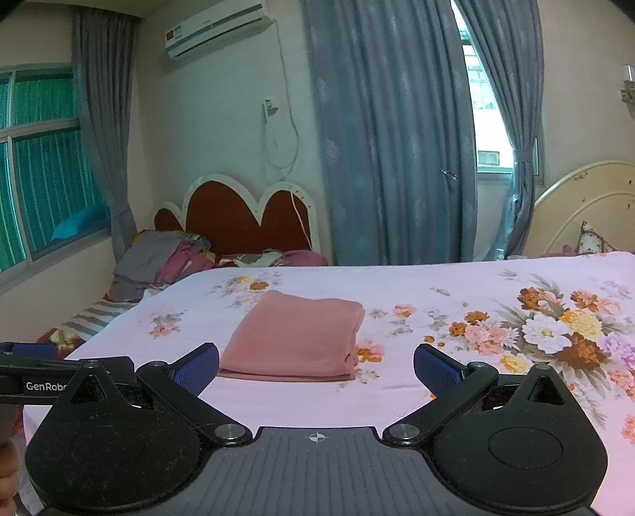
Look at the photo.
farther of the point at (363, 344) and the point at (399, 47)	The point at (399, 47)
Euclidean distance the point at (437, 253) to the point at (123, 141)	239.0 centimeters
the point at (437, 253) depth	156.6 centimeters
the point at (472, 387) range from camera	7.2 centimeters
the point at (252, 253) or the point at (252, 294) in front	The point at (252, 294)
the point at (123, 141) distance from viewpoint	176.7 centimeters
real distance the point at (472, 387) to the point at (252, 253)	190.3 centimeters
distance from the point at (252, 294) to the point at (399, 47)	146.7 centimeters
